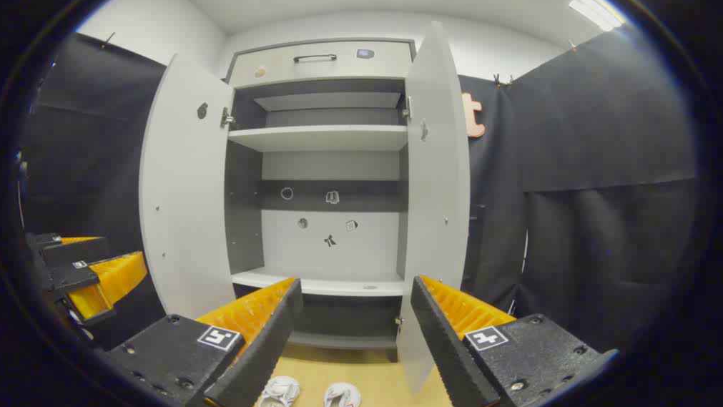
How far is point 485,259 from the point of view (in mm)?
1049

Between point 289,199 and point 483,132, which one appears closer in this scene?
point 289,199

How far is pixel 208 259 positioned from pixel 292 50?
658mm

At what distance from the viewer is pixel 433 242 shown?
348 mm

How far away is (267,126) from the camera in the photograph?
75.7 cm

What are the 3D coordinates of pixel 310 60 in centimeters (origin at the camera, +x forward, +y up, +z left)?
(48.1, 42.4, 13.0)

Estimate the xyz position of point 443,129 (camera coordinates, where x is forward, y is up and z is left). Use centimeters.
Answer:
(28.8, 11.4, -11.5)

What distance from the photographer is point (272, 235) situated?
0.792 metres

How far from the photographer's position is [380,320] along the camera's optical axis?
677 millimetres

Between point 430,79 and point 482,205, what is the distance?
3.033ft

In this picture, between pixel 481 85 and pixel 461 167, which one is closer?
pixel 461 167

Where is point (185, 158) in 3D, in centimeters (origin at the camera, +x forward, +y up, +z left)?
(35.6, 9.9, 35.6)

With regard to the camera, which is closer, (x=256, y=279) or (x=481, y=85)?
(x=256, y=279)

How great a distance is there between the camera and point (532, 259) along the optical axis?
0.946 meters

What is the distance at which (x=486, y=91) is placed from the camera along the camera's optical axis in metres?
1.064

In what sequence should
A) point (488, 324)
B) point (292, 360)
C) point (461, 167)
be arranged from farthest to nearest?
point (292, 360) → point (461, 167) → point (488, 324)

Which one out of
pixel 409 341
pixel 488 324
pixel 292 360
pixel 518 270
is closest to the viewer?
pixel 488 324

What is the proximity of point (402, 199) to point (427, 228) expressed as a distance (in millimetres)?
368

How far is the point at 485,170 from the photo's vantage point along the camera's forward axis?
3.450 feet

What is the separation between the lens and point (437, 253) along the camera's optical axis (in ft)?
1.059

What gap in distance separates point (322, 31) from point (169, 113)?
5.071 feet

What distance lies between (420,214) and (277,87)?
20.56 inches

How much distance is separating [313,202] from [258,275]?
340mm
